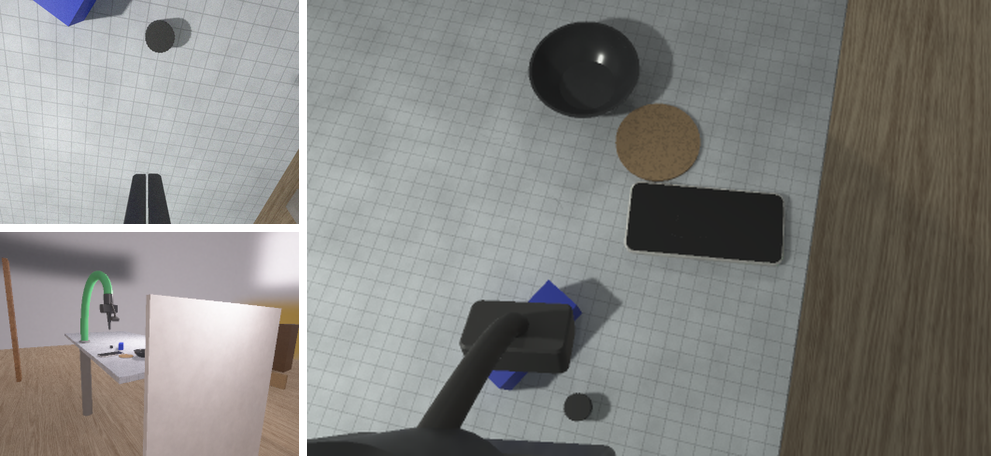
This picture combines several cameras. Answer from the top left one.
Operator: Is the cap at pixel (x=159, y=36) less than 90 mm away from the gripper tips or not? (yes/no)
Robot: No.
